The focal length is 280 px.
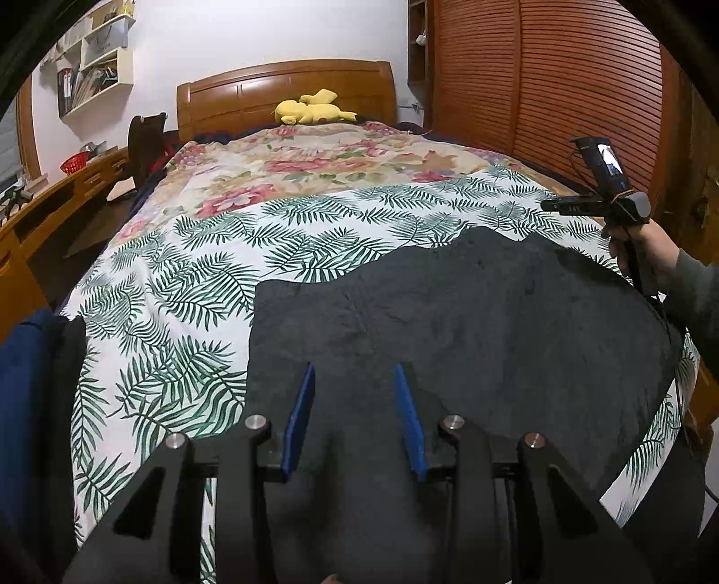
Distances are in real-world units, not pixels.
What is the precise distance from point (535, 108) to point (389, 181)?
2.625ft

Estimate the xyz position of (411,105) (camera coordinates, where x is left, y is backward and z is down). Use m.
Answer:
(-0.427, -1.754, -1.519)

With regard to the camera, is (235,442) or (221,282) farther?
(221,282)

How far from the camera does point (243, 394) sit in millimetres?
220

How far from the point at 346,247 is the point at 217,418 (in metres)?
0.31

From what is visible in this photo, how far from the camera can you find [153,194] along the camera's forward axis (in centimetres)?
78.6

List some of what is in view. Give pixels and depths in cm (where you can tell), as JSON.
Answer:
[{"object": "dark grey fleece garment", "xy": [449, 314]}, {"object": "yellow plush toy", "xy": [310, 110], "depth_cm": 134.8}, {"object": "floral quilt", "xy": [314, 157], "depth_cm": 95.9}, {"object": "white fern-print sheet", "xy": [202, 269], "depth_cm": 38.3}, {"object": "desk", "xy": [45, 202]}]

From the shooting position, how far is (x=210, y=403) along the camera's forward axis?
0.21 meters

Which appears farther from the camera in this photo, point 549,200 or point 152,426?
point 549,200

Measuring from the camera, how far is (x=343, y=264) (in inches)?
15.46

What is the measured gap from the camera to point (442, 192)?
62.4 cm

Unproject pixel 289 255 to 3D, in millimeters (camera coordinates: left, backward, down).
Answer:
(103, -411, -66)

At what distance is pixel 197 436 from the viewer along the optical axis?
18.4 centimetres

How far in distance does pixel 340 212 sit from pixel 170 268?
333mm

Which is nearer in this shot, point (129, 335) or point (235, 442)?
point (235, 442)

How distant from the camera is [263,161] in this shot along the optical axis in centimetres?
94.9

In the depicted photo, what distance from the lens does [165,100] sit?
1137mm

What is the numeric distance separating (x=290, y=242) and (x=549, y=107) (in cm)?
111.4
